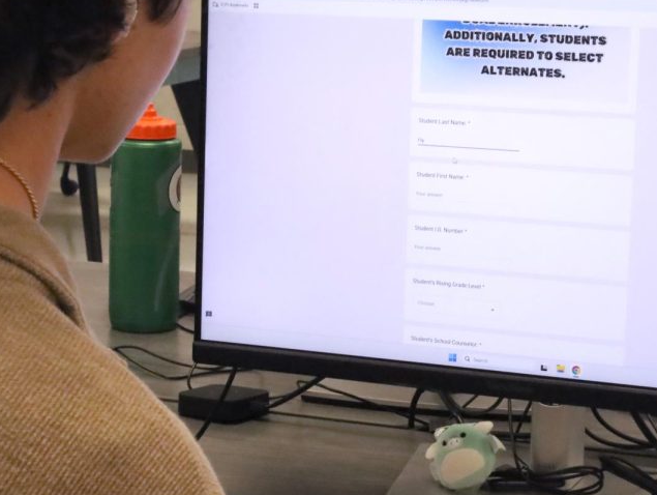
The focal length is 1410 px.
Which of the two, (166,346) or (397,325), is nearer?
(397,325)

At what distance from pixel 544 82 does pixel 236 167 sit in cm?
28

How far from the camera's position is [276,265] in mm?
1251

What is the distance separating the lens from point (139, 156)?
158cm

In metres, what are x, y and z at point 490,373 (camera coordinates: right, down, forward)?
(0.14, 0.11, 1.19)

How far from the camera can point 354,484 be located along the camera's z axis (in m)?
1.26

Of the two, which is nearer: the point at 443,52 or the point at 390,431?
the point at 443,52

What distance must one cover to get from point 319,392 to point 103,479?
0.86m

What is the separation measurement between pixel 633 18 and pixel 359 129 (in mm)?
245

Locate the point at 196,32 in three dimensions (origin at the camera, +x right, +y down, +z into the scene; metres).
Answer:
(-0.40, -0.64, 4.21)

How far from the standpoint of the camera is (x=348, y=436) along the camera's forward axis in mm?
1388

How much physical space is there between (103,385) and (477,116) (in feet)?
1.86

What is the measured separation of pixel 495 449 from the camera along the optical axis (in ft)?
4.08

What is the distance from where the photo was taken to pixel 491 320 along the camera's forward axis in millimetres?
1190

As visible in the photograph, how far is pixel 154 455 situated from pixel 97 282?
1219 mm

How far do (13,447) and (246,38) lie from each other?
0.64 meters

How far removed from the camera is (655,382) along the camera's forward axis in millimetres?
1152

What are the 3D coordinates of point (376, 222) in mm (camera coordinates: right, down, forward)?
(41, -22, 1210)

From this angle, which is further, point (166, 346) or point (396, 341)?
point (166, 346)

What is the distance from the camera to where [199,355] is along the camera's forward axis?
4.22 ft

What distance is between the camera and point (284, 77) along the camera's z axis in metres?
1.22
